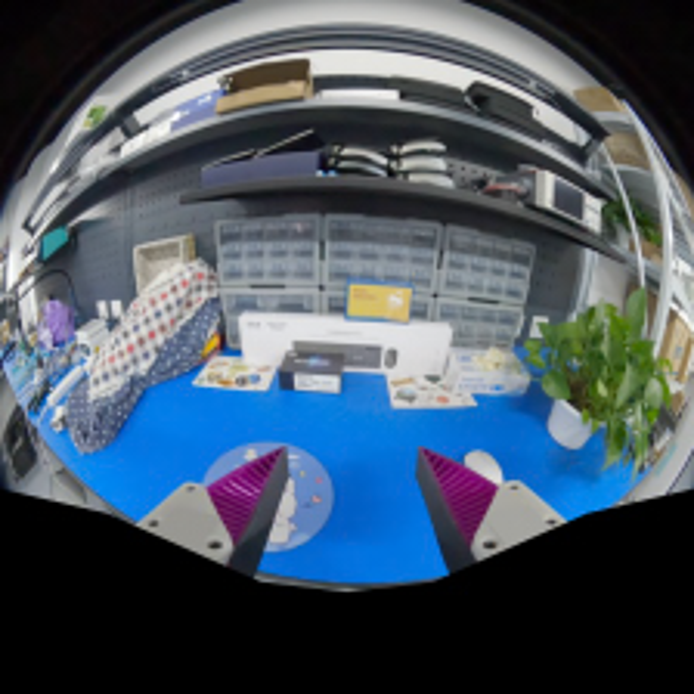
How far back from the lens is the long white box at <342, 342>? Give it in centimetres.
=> 65
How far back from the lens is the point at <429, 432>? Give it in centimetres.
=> 51
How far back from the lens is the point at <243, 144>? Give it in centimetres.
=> 61
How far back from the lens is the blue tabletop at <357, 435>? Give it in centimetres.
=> 50
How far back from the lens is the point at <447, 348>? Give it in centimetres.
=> 65
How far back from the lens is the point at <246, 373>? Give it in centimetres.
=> 67
